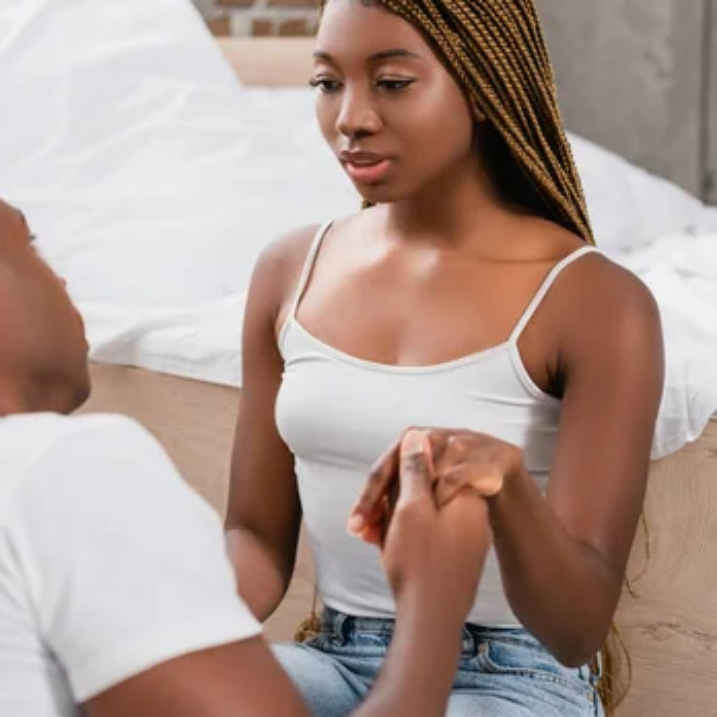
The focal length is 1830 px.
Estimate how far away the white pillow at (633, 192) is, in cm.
276.4
